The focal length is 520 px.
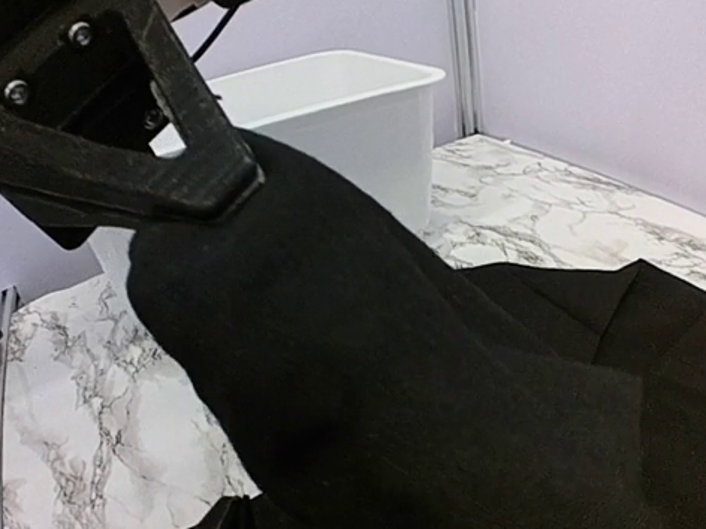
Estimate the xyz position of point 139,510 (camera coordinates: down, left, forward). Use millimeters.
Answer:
(156, 135, 283)

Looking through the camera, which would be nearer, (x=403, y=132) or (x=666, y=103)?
(x=403, y=132)

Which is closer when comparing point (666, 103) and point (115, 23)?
point (115, 23)

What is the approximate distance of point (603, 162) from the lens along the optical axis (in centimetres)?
62.1

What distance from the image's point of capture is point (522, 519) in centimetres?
6.4

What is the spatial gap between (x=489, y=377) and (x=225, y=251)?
0.048m

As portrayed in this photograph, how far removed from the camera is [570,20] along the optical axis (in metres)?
0.570

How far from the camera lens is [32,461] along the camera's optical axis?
322mm

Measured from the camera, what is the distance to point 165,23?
107 mm

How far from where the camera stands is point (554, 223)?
0.510 metres

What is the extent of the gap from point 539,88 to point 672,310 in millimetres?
428

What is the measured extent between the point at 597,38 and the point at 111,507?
0.687m

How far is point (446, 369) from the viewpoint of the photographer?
0.250ft

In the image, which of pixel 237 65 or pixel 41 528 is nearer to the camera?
pixel 41 528

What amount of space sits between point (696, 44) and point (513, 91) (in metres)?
0.313

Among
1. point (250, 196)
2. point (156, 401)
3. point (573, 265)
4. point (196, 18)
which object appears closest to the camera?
point (250, 196)

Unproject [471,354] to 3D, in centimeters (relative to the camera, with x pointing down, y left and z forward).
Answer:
(1.4, -1.9, 7.9)

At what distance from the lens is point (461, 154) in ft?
2.320

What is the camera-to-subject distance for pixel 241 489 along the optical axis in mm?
292

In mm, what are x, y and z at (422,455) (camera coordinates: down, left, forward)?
(27, -10, 70)

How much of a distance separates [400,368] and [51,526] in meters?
0.326

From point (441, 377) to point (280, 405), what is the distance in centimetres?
2.4

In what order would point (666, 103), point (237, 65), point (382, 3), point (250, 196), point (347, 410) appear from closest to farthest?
point (347, 410) < point (250, 196) < point (666, 103) < point (237, 65) < point (382, 3)
